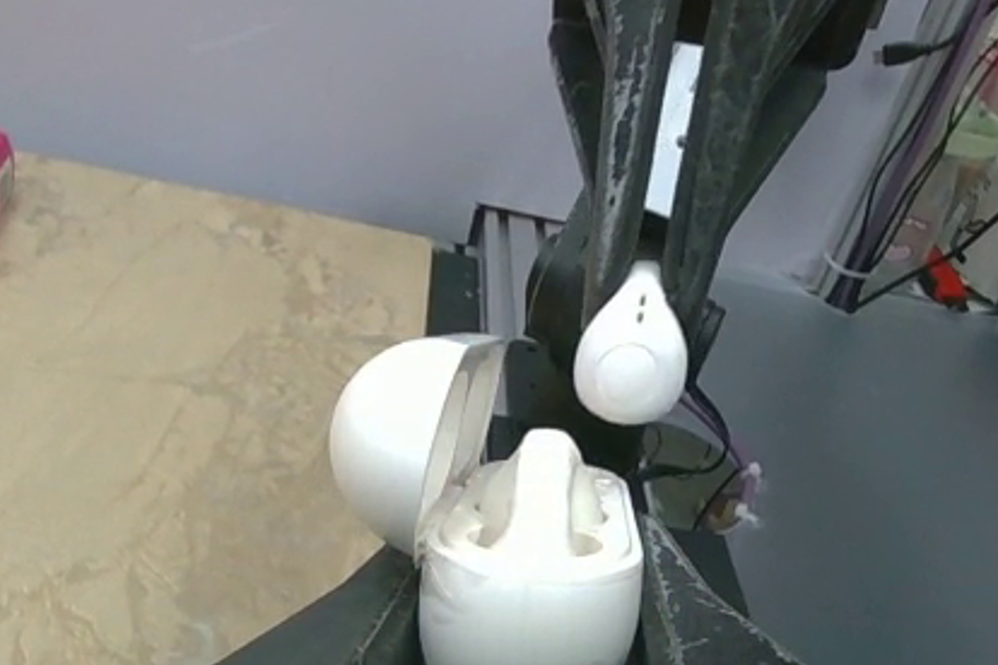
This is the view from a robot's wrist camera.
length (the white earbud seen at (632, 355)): 0.9 inches
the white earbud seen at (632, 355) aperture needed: 0.6 inches
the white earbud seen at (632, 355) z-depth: 5.2 inches
